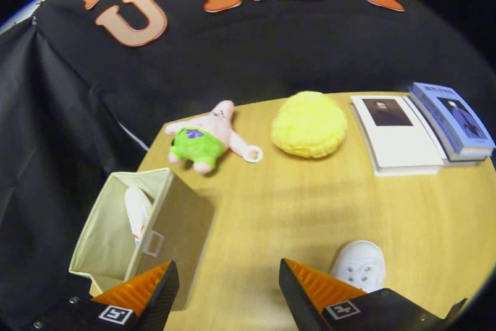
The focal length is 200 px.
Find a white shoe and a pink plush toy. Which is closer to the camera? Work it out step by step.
White shoe: pixel (359, 266), depth ≈ 22.9 cm
Pink plush toy: pixel (205, 136), depth ≈ 48.6 cm
Comparison: 22.9 < 48.6
Closer to the camera: white shoe
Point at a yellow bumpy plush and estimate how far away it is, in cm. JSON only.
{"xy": [310, 122], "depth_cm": 37.2}
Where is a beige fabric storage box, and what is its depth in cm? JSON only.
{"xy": [110, 260], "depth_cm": 37.1}
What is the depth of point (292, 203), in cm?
39.0
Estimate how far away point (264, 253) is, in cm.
35.1
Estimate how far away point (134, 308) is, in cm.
7.6
